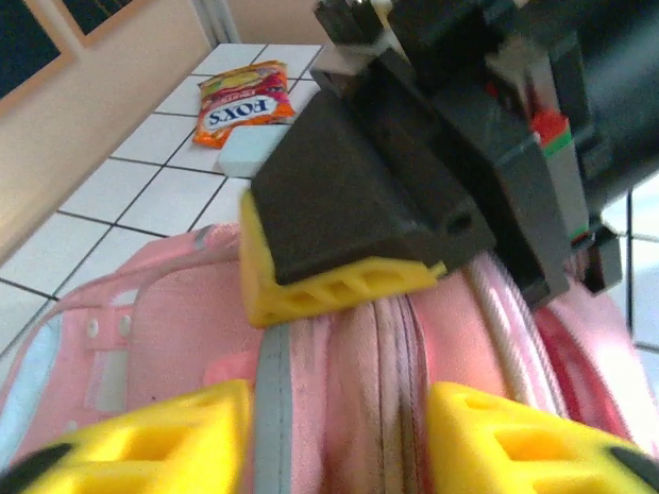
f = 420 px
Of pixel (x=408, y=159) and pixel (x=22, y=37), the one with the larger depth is pixel (x=22, y=37).
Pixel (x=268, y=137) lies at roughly 481 mm from the camera.
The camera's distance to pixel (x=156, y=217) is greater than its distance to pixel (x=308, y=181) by 365 mm.
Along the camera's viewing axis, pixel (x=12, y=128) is 486 mm out.
